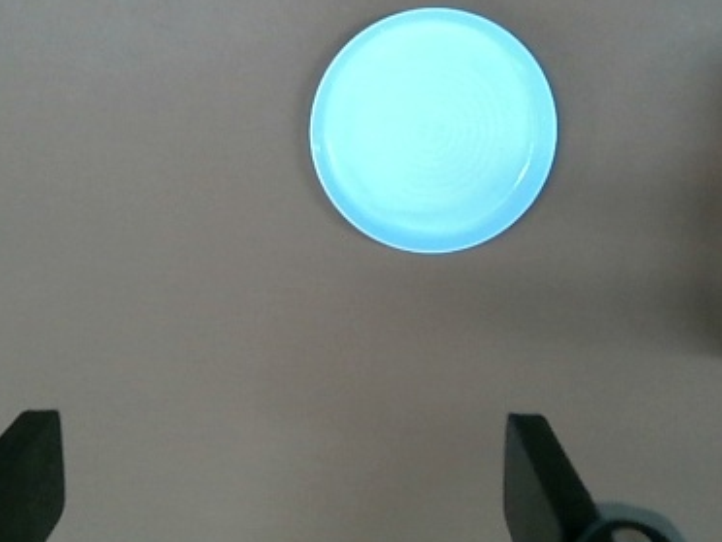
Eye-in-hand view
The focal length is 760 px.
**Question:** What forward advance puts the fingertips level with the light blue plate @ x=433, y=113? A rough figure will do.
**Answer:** around 42 centimeters

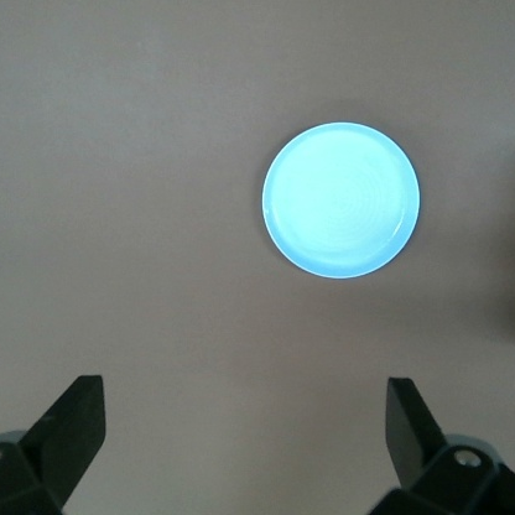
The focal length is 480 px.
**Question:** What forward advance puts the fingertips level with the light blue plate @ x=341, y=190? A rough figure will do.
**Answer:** around 42 centimeters

